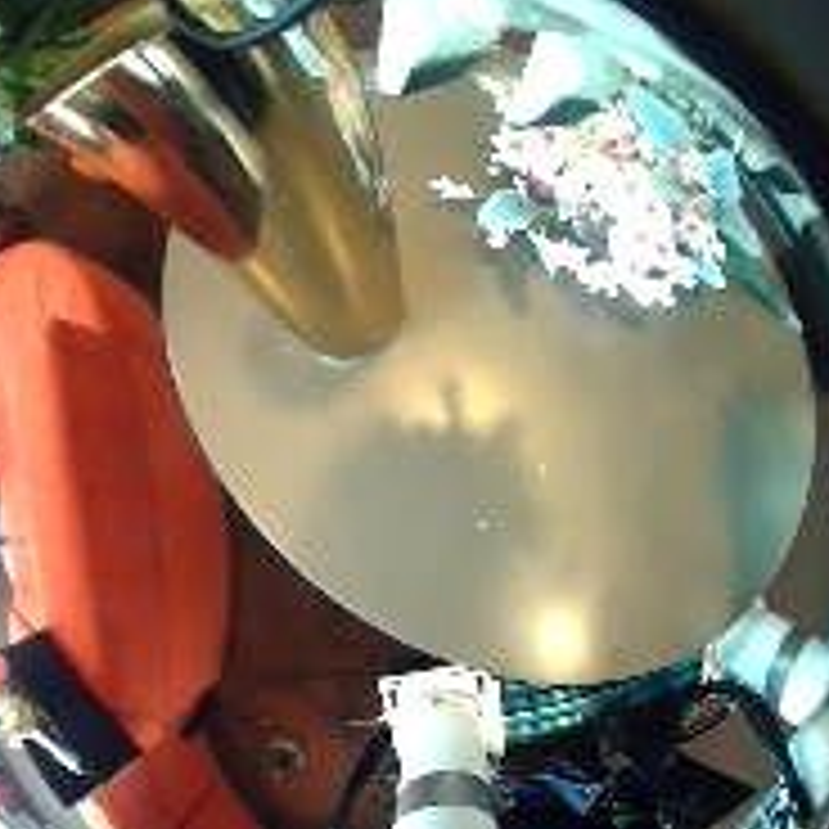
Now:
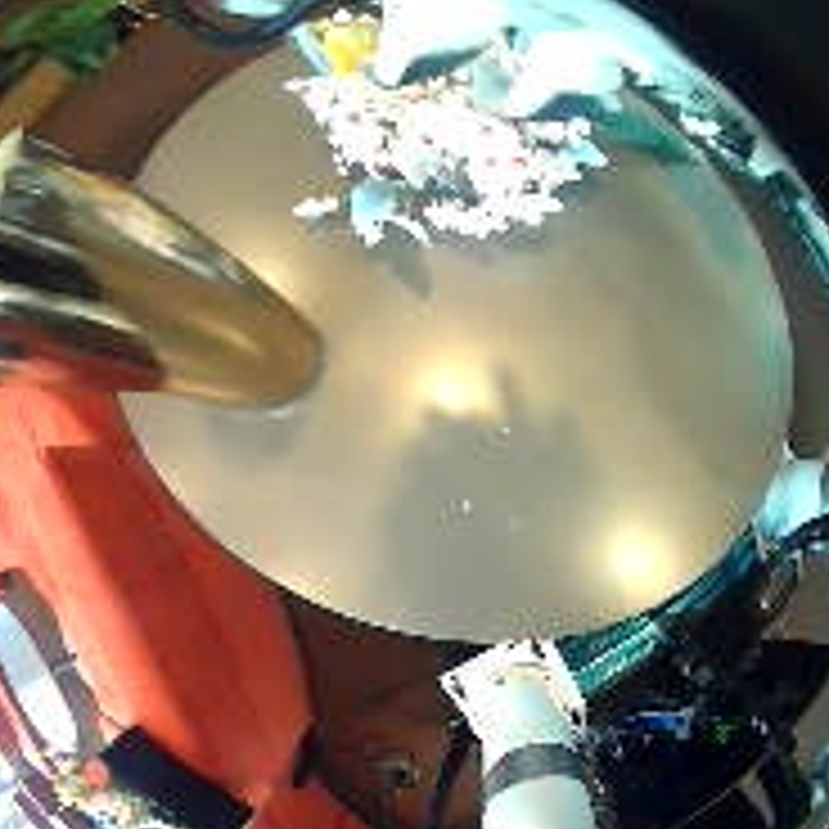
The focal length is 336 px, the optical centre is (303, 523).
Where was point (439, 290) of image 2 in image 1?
[531, 318]
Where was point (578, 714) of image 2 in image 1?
[494, 757]
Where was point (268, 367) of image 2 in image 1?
[349, 305]
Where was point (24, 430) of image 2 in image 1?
[35, 296]
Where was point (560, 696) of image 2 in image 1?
[486, 735]
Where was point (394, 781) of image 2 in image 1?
[277, 762]
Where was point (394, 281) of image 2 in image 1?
[493, 289]
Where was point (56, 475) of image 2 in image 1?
[52, 350]
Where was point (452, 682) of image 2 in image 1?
[391, 687]
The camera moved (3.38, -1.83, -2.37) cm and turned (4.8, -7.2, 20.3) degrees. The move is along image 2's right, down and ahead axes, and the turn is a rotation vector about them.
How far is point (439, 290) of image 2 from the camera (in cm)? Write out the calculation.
Same point in image 1: (531, 318)
Lens distortion: too large to triangulate
Depth ≈ 24.4 cm
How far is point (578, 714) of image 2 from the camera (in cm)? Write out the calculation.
Same point in image 1: (494, 757)
Lens distortion: too large to triangulate
Depth ≈ 30.2 cm
